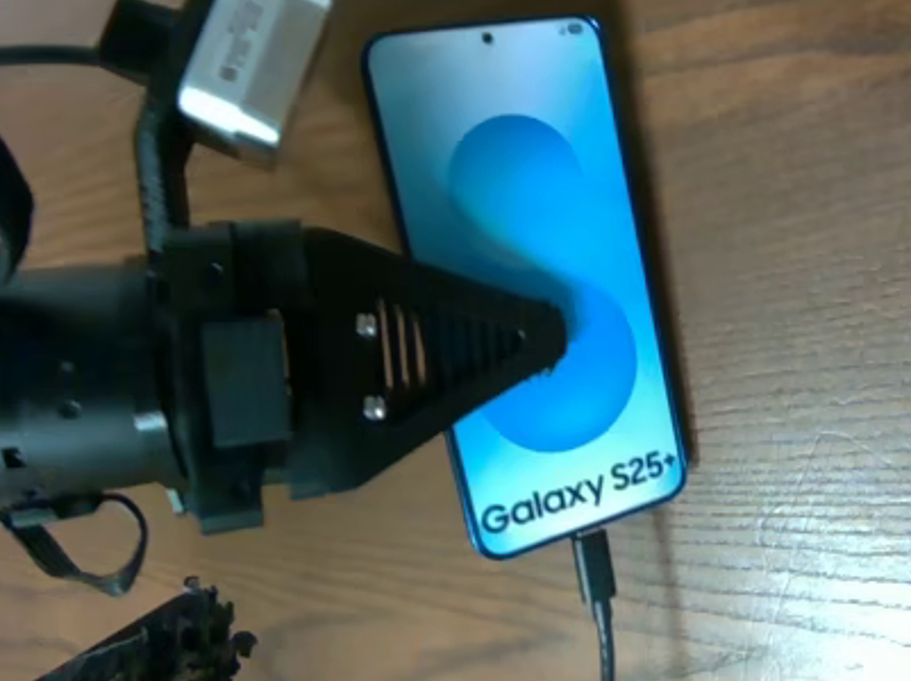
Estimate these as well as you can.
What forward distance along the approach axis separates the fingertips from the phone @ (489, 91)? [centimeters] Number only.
16.0
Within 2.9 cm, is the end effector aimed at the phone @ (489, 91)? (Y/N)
N.
